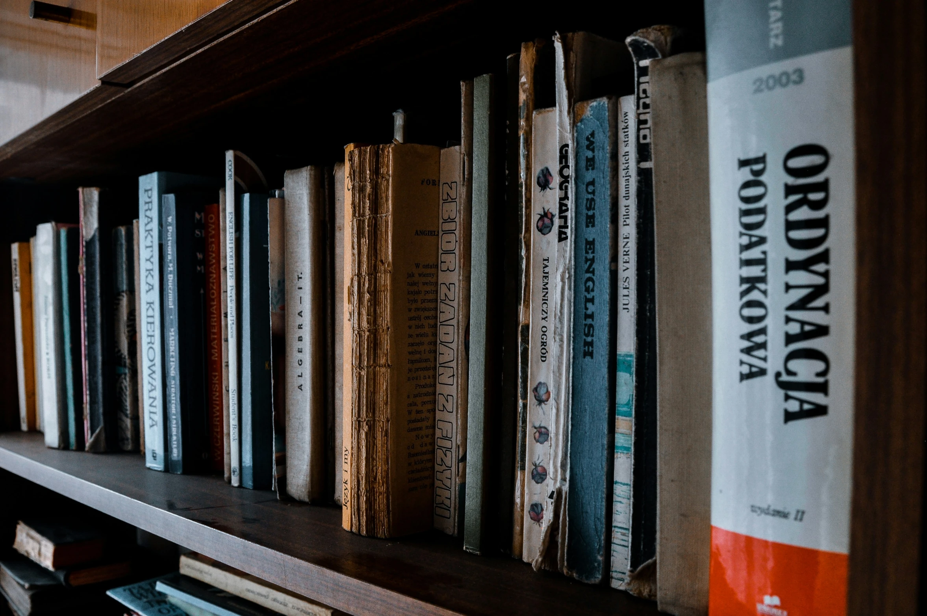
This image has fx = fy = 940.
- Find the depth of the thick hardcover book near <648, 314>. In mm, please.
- 375 millimeters
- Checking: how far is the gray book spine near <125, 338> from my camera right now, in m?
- 0.740 meters
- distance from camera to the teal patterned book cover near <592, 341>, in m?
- 0.403 meters
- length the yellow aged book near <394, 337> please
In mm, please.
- 198 millimeters
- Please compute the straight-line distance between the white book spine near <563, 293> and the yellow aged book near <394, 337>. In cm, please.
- 10.1 centimeters
